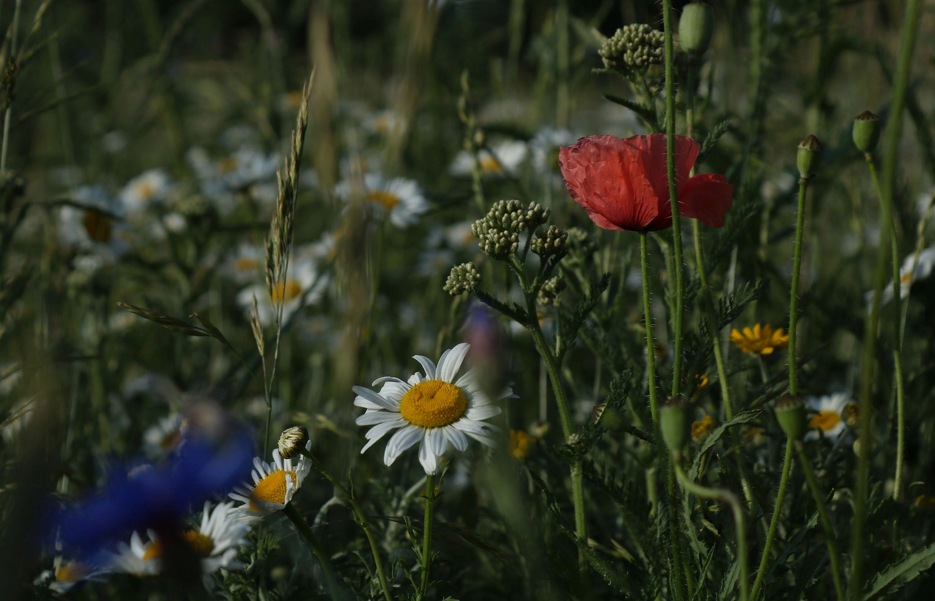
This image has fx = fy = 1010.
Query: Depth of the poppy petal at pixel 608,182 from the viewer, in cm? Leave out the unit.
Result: 29.3
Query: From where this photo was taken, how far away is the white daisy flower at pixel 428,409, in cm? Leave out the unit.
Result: 31.7
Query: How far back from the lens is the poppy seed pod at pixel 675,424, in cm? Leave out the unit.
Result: 25.5
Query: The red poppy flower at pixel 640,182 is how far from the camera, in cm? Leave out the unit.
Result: 29.2
